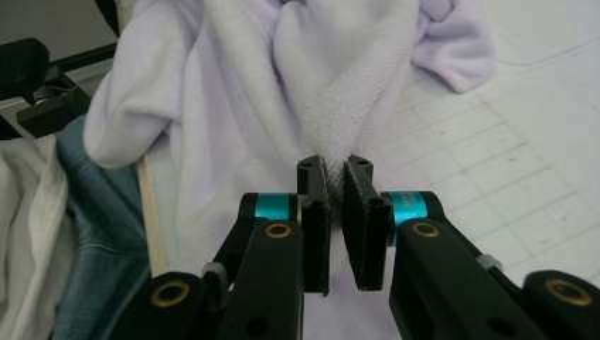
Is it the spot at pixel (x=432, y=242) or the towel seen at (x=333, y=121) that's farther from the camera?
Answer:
The towel seen at (x=333, y=121).
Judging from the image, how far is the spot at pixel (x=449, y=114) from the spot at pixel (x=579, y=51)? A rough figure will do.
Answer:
Approx. 5 inches.
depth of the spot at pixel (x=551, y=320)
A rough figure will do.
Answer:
Approx. 2 inches.
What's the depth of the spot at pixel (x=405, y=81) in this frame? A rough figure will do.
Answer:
Approx. 9 inches.
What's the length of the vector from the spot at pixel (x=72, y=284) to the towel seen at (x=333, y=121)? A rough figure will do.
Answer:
Approx. 11 inches.
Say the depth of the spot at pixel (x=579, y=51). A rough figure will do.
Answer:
Approx. 9 inches.
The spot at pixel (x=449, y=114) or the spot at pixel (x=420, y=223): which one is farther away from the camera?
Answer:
The spot at pixel (x=449, y=114).
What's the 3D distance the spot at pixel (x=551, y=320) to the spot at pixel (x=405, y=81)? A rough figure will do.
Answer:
Approx. 8 inches.
